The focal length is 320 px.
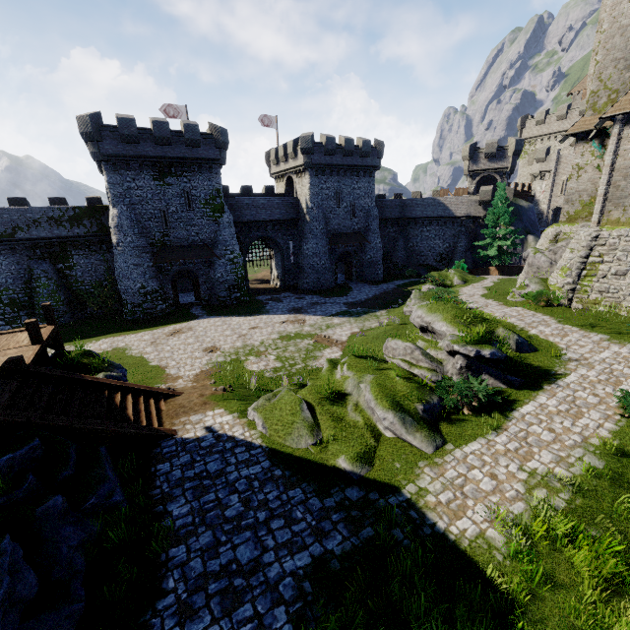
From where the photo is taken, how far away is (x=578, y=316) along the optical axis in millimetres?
16500

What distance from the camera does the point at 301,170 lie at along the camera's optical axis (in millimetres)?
36406

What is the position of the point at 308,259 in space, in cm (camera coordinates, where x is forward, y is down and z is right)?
(3841, -678, -78)

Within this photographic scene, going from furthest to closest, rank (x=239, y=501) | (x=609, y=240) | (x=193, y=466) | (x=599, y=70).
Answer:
(x=599, y=70), (x=609, y=240), (x=193, y=466), (x=239, y=501)

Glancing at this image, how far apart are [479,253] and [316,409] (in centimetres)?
3698

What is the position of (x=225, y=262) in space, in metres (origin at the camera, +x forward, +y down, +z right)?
(33.00, -5.52, -9.33)

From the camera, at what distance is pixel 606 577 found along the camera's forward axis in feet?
18.9

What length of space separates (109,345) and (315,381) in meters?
18.3

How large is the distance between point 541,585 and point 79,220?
3688cm

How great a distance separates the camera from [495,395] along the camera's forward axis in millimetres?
10922

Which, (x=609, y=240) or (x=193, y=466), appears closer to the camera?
(x=193, y=466)

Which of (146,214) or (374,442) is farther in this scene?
(146,214)

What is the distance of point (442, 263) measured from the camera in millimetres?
44938

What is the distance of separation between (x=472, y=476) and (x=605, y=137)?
23.4 m

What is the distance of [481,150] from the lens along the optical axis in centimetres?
4197

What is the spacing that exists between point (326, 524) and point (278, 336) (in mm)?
16952

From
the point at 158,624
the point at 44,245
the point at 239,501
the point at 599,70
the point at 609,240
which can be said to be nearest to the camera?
the point at 158,624

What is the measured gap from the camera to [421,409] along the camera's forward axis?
9930 mm

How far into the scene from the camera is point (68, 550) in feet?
18.7

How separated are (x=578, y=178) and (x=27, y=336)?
32.6 metres

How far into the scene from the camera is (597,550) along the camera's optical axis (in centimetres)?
634

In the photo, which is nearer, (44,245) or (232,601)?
(232,601)

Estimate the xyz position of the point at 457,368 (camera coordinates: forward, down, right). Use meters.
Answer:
(11.51, 1.96, 5.20)
